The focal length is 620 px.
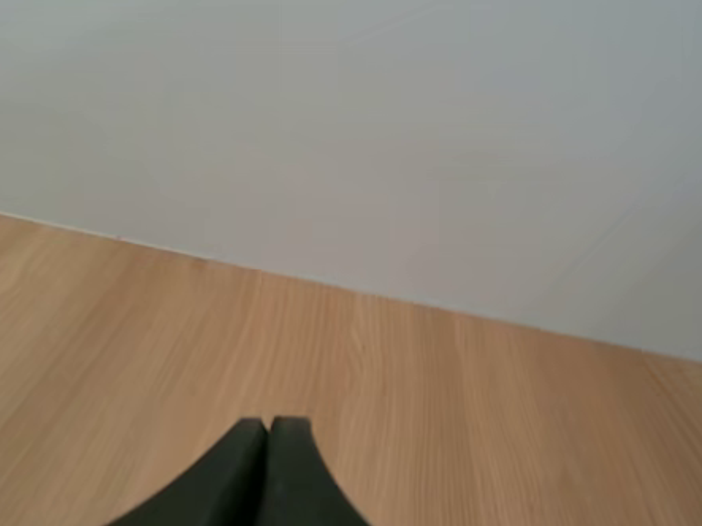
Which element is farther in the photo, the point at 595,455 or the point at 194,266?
the point at 194,266

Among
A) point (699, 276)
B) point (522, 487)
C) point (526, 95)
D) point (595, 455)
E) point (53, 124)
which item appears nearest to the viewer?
point (522, 487)

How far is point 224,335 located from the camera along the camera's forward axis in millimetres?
431

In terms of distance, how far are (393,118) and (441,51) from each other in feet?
0.18

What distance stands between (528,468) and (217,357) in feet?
0.70

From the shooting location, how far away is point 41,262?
1.509 ft

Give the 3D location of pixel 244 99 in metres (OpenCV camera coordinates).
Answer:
(-0.077, -0.118, 0.444)

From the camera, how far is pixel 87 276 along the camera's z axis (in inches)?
17.96

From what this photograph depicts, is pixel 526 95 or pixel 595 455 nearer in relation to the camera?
pixel 595 455

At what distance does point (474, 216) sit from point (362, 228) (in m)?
0.09

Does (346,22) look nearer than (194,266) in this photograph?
Yes

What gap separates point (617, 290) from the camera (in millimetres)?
508

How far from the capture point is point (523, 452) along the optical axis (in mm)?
393

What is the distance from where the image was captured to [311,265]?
51.0 centimetres

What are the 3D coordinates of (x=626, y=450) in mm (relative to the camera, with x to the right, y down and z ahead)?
(188, 128, 416)

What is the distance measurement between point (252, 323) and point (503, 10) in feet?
0.90

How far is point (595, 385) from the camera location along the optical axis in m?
0.47

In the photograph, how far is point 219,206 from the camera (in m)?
0.49

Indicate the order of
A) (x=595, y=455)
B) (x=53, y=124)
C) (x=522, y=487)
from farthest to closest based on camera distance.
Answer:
(x=53, y=124)
(x=595, y=455)
(x=522, y=487)

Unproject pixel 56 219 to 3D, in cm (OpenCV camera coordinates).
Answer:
(-24.5, -3.6, 50.5)

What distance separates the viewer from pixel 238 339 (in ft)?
1.41

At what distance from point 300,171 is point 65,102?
0.596 ft

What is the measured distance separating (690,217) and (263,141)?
330 millimetres
